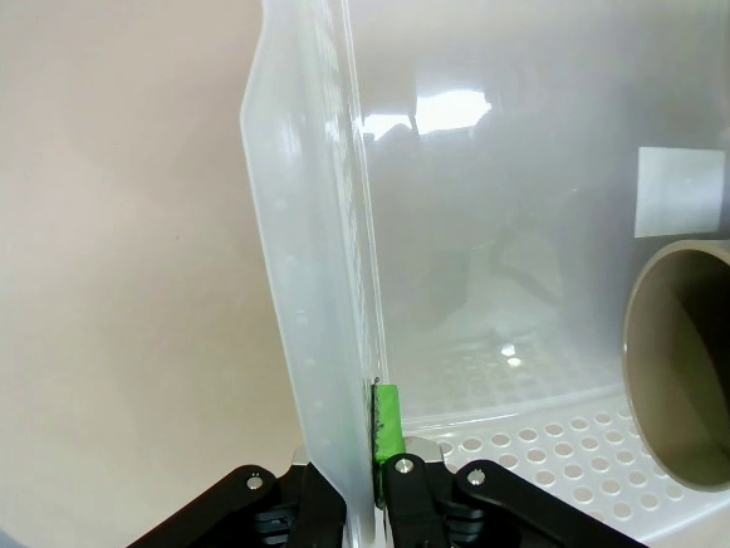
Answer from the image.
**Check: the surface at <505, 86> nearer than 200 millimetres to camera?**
Yes.

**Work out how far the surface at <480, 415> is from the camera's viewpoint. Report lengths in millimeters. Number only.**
223

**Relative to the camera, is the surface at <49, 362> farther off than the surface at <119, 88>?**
Yes.

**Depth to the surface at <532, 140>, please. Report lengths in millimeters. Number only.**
178

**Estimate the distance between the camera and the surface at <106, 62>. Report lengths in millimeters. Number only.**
170

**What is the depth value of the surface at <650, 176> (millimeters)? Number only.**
185

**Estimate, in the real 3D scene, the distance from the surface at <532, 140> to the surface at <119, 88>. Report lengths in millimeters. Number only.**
184

